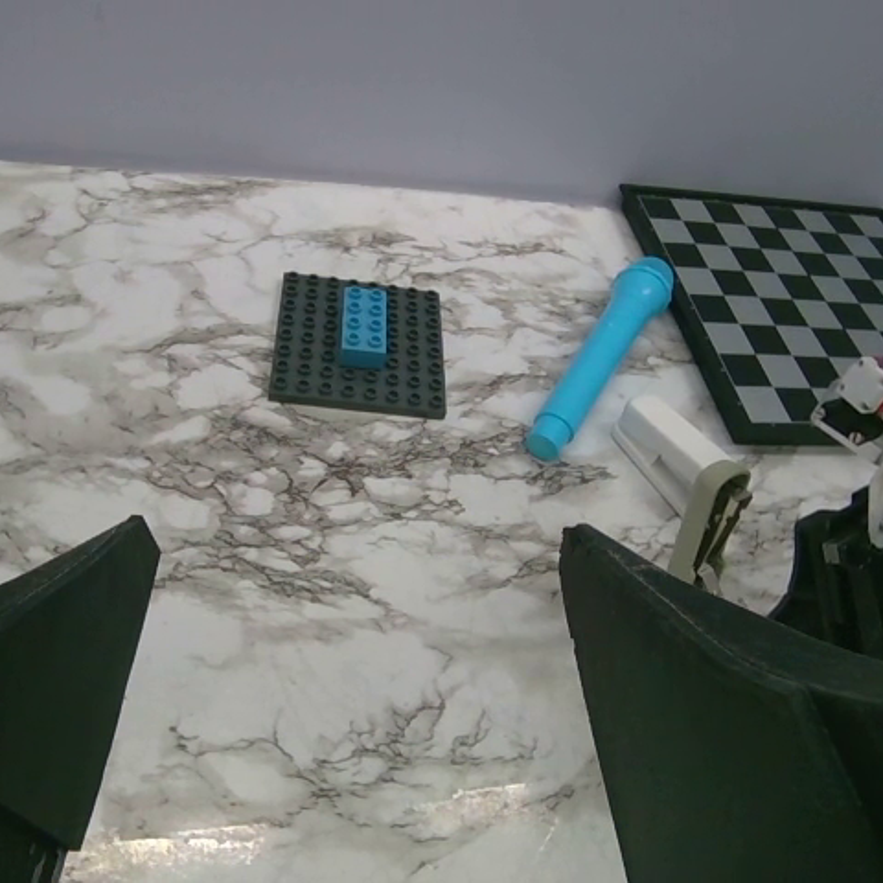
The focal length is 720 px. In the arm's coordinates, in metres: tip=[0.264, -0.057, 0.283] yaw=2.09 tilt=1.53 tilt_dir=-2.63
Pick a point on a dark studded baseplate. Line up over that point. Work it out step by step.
Dark studded baseplate: at (405, 387)
Going straight down, the gripper lands at: (279, 812)
Offset right in the picture ≈ 0.067 m
Offset up in the picture ≈ 0.283 m
Picture right, in the arm's axes = (cos(yaw), sin(yaw)) = (cos(2.09), sin(2.09)) = (-0.496, 0.868)
Picture up, in the arm's axes = (-sin(yaw), cos(yaw)) = (-0.868, -0.496)
Move = offset right × picture right + offset up × picture up = 0.067 × (-0.496, 0.868) + 0.283 × (-0.868, -0.496) = (-0.279, -0.082) m
New position = tip + move = (0.264, -0.057) + (-0.279, -0.082) = (-0.015, -0.139) m
Length of the move = √((-0.279)² + (-0.082)²) = 0.291 m
Already lined up (within 0.02 m)? 0.291 ≥ 0.02, so no
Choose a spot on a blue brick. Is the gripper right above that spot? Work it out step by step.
Blue brick: at (365, 304)
Going straight down, the gripper lands at: (279, 812)
Offset right in the picture ≈ 0.032 m
Offset up in the picture ≈ 0.341 m
Picture right, in the arm's axes = (cos(yaw), sin(yaw)) = (cos(2.09), sin(2.09)) = (-0.496, 0.868)
Picture up, in the arm's axes = (-sin(yaw), cos(yaw)) = (-0.868, -0.496)
Move = offset right × picture right + offset up × picture up = 0.032 × (-0.496, 0.868) + 0.341 × (-0.868, -0.496) = (-0.312, -0.141) m
New position = tip + move = (0.264, -0.057) + (-0.312, -0.141) = (-0.048, -0.198) m
Length of the move = √((-0.312)² + (-0.141)²) = 0.342 m
Lined up (within 0.02 m)? 0.342 ≥ 0.02, so no
